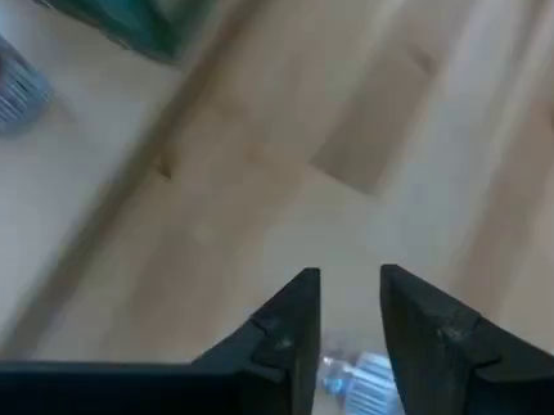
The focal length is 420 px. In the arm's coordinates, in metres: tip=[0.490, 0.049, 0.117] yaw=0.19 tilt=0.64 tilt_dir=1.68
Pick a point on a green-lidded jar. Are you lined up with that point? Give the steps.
Green-lidded jar: pixel (148, 10)
Spot straight below the gripper: (314, 312)
Offset right in the image ≈ -0.073 m
Offset up in the image ≈ 0.116 m
Image right, in the arm's axes = (cos(yaw), sin(yaw)) = (cos(0.19), sin(0.19)) = (0.982, 0.189)
Image up, in the arm's axes = (-sin(yaw), cos(yaw)) = (-0.189, 0.982)
Move = offset right × image right + offset up × image up = -0.073 × (0.982, 0.189) + 0.116 × (-0.189, 0.982) = (-0.094, 0.100) m
New position = tip + move = (0.490, 0.049) + (-0.094, 0.100) = (0.396, 0.149) m
Length of the move = √((-0.094)² + 0.100²) = 0.137 m
Lined up (within 0.02 m)? 0.137 ≥ 0.02, so no
